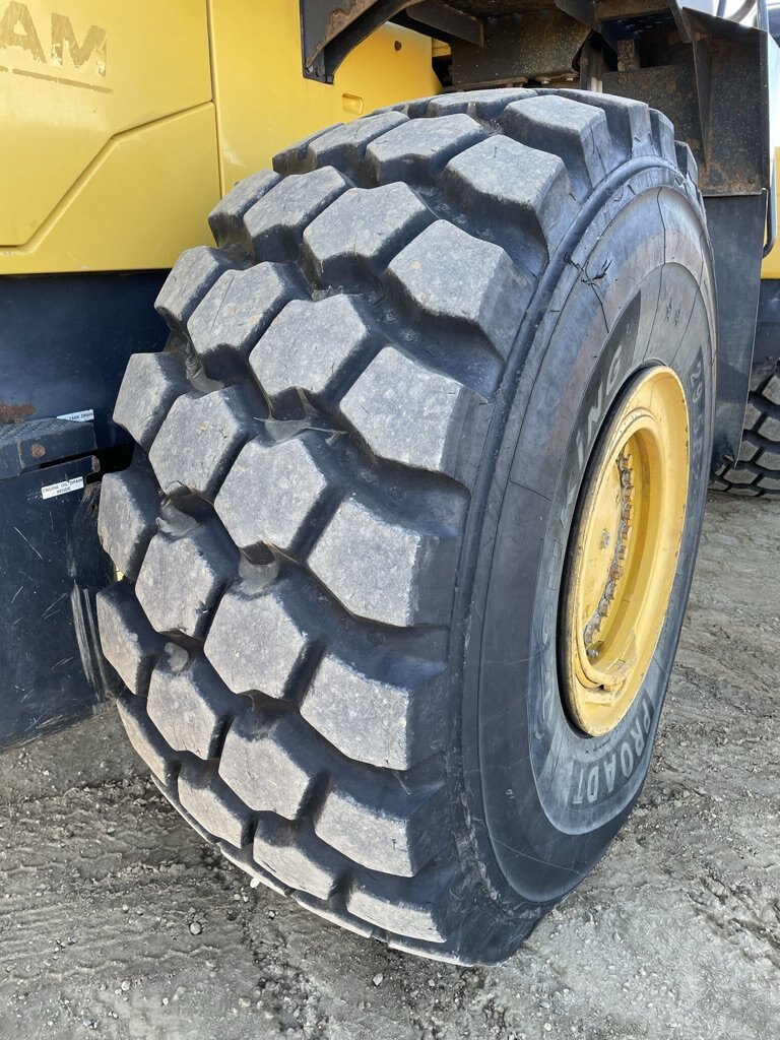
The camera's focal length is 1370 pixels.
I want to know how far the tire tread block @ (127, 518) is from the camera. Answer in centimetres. 201.4
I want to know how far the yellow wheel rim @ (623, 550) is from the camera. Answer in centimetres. 261.6
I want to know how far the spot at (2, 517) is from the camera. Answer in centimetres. 200.9
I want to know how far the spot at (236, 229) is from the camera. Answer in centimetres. 209.8
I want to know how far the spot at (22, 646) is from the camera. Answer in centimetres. 207.2
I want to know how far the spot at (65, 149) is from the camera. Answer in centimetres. 201.2
